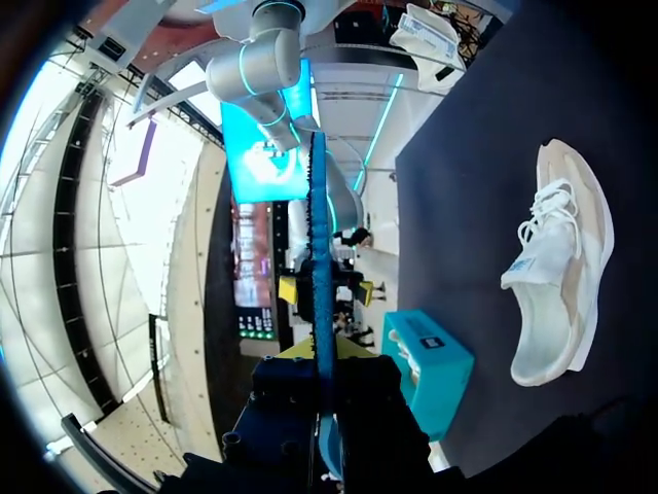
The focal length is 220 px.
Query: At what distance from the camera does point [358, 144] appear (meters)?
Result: About 4.970 meters.
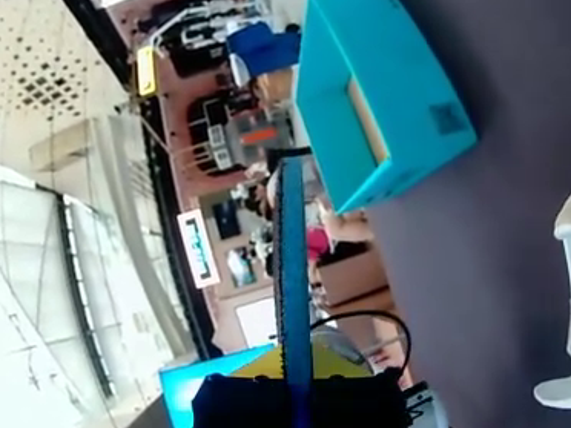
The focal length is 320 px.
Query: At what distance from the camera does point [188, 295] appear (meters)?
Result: About 6.864 meters.
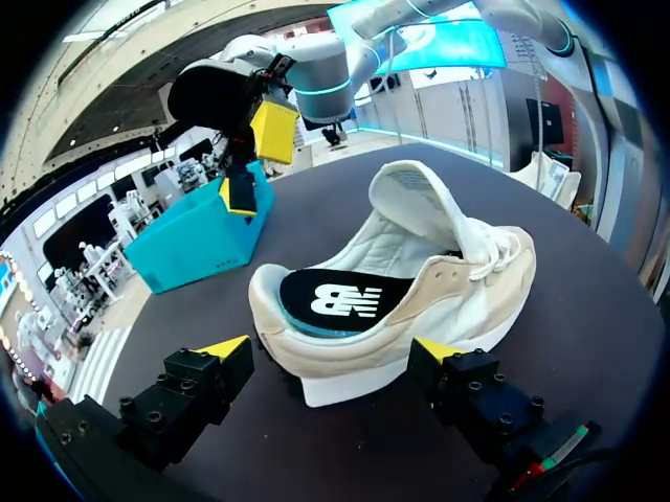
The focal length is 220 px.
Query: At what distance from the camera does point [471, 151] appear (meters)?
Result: About 2.966 meters.
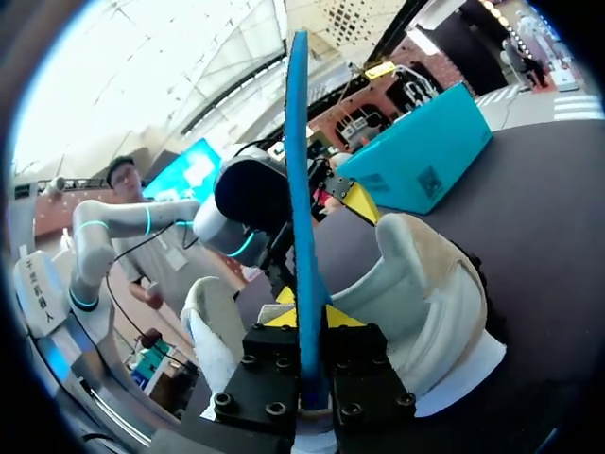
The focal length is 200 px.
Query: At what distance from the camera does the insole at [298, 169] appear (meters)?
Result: About 0.068 meters.
